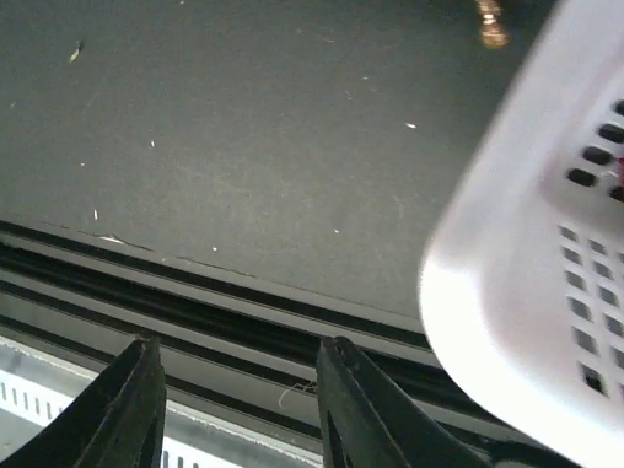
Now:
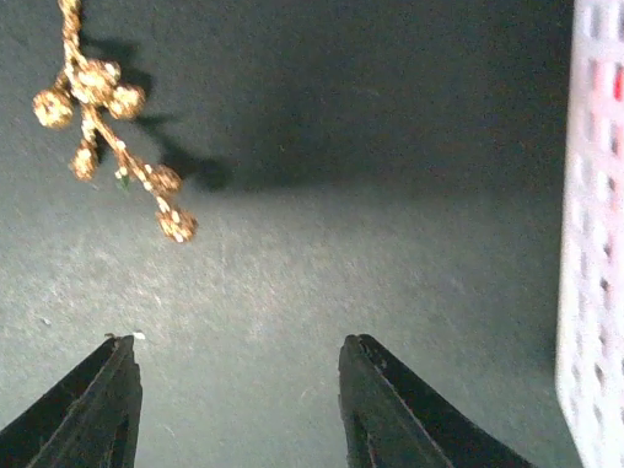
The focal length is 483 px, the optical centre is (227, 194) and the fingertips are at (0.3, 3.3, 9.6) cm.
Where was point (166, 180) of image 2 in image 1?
[496, 7]
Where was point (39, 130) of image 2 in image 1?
out of view
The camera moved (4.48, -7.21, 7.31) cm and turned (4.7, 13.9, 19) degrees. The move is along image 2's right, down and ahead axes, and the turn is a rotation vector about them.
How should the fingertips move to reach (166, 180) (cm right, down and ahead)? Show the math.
Same point in image 1: (496, 7)
Lens distortion: small
Corrected for the turn = (496, 7) rotated by (-4.7, -13.9, -19) degrees = (296, 13)
Parallax in y = 13 − 180 = -167 px
Pixels from centre = 13 − 194 = -181 px
Depth = (focal length × move down − pixels from centre × move ahead) ÷ parallax = (483 × (-7.21) − (-181) × 7.31) ÷ (-167) = (-3482.43 − (-1323.11)) ÷ (-167) = -2159.32 ÷ (-167) = 12.9 cm
Right of the camera = (x − centre x) × depth ÷ focal length = (166 − 227) × 12.9 ÷ 483 = -1.6 cm
Down from the camera = (y − centre y) × depth ÷ focal length = (180 − 194) × 12.9 ÷ 483 = -0.4 cm
Offset = (right, down, depth) − fingertips = (-1.6, -0.4, 12.9) − (0.3, 3.3, 9.6) = (-1.9, -3.7, 3.3) cm
Between the fingers? no
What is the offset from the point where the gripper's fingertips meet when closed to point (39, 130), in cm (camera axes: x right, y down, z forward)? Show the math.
Same point in image 1: out of view, so can't triangulate
Depth by eye ≈ 13.1 cm
Right of the camera = (x − centre x) × depth ÷ focal length = (39 − 227) × 13.1 ÷ 483 = -5.1 cm
Down from the camera = (y − centre y) × depth ÷ focal length = (130 − 194) × 13.1 ÷ 483 = -1.7 cm
Offset = (right, down, depth) − fingertips = (-5.1, -1.7, 13.1) − (0.3, 3.3, 9.6) = (-5.4, -5.0, 3.5) cm
Between the fingers? no
